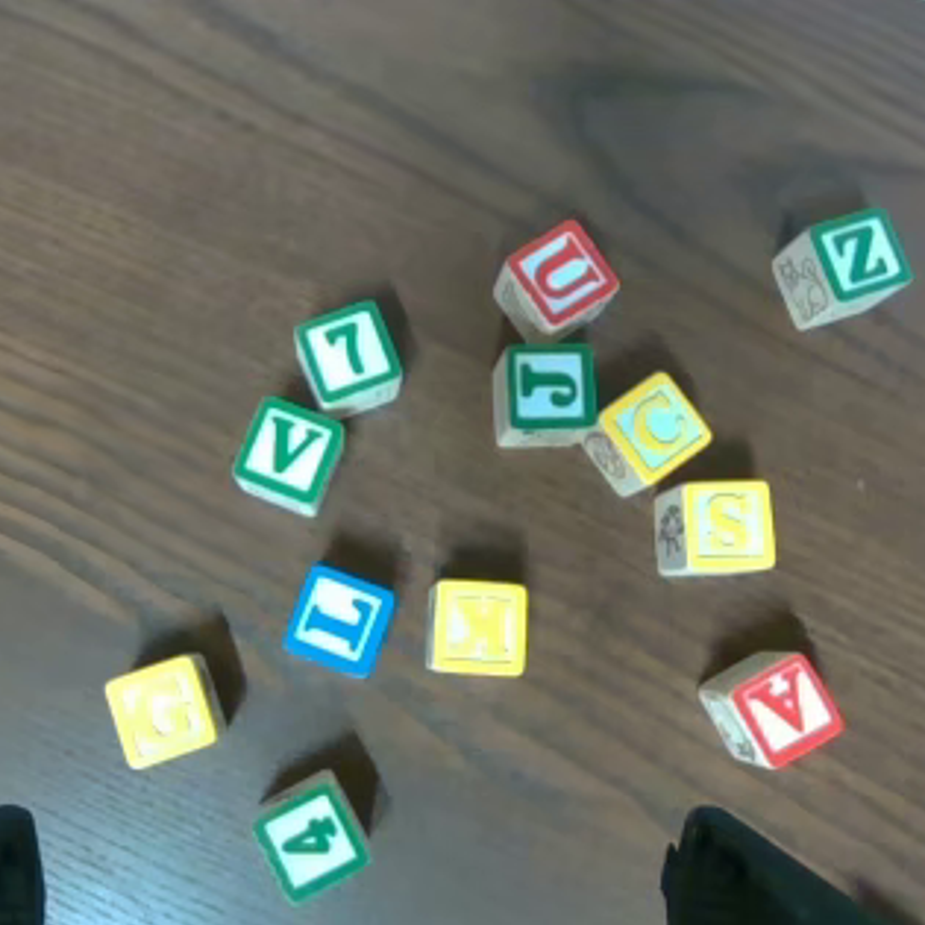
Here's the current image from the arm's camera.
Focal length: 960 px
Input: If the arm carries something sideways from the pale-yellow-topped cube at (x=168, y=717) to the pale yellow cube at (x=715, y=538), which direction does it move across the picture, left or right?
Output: Right.
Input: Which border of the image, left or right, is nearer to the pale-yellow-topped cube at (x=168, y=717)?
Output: Left.
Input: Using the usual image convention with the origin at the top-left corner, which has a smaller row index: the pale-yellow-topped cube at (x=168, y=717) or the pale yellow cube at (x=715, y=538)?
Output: The pale yellow cube.
